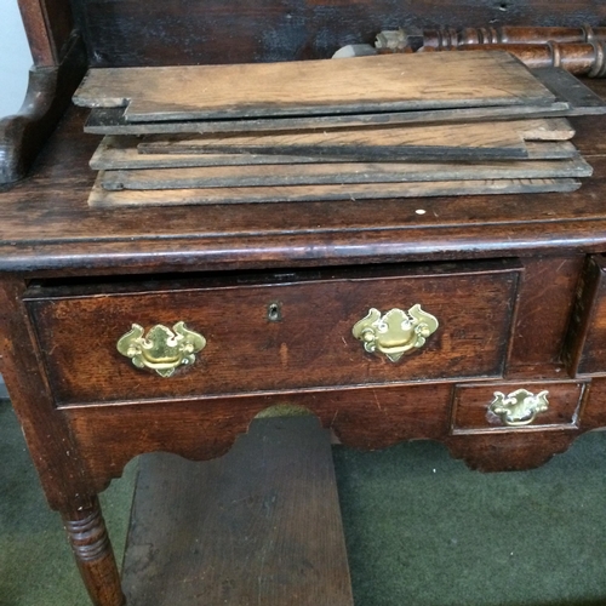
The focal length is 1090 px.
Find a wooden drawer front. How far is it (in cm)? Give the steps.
Location: (274, 332)
Edges: (41, 347), (510, 318)
Size in the image = sqrt((510 - 41)**2 + (347 - 318)**2) = 470 px
Physical size ~ 55.3 cm
Distance = focal length * physical size / size in the image = 1090 * 55.3 / 470 = 128.2 cm
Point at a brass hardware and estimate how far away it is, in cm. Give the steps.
Location: (161, 347)
Edges: (118, 348), (205, 344)
Size in the image = sqrt((205 - 118)**2 + (348 - 344)**2) = 87 px
Physical size ~ 10.3 cm
Distance = focal length * physical size / size in the image = 1090 * 10.3 / 87 = 129.0 cm
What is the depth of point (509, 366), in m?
1.369
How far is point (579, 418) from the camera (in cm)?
143.3
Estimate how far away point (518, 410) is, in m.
1.411
